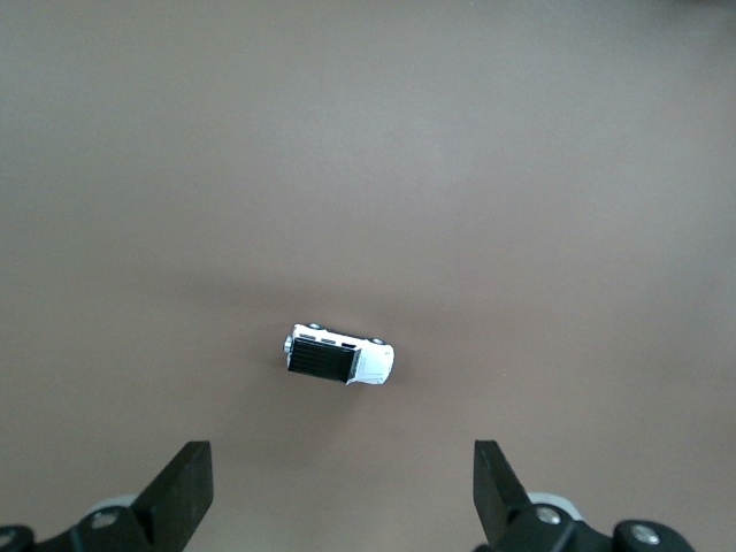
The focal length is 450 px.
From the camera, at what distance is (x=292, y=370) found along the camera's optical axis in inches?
20.30

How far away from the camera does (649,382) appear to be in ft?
1.92

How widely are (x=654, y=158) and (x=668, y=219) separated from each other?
3.07 inches

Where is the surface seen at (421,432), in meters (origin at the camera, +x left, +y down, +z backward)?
(-0.066, 0.200, -0.585)

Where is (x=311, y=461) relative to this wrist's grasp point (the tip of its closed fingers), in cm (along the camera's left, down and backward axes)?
(6.9, 17.6, -42.2)

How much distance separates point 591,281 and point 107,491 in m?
0.69

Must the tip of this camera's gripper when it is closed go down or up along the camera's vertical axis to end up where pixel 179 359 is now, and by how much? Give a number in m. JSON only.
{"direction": "down", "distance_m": 0.037}

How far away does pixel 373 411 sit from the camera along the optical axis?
1.900ft

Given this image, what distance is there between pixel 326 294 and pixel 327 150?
174mm

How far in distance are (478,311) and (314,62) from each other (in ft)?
1.17

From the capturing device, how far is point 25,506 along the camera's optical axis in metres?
0.58

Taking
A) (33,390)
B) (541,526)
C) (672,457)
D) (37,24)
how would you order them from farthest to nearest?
1. (672,457)
2. (33,390)
3. (37,24)
4. (541,526)

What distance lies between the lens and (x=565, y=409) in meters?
0.59

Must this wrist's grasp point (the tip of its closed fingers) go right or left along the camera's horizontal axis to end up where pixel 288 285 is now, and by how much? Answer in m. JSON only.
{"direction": "left", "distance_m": 0.093}

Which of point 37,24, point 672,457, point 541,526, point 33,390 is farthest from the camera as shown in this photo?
point 672,457

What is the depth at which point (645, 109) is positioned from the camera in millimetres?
531

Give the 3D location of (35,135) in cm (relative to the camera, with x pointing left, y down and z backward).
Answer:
(39.1, -17.0, -51.3)

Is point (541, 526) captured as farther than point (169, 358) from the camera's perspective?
No

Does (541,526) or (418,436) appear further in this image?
(418,436)

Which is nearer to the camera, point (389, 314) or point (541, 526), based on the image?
point (541, 526)

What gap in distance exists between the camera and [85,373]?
0.56 m

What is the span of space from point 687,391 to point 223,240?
2.077ft

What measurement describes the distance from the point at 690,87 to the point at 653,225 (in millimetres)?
167

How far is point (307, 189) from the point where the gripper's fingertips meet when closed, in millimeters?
412

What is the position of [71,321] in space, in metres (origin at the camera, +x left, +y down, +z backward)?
(0.371, 0.050, -0.548)

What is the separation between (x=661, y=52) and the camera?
0.52 metres

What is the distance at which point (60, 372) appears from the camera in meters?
0.56
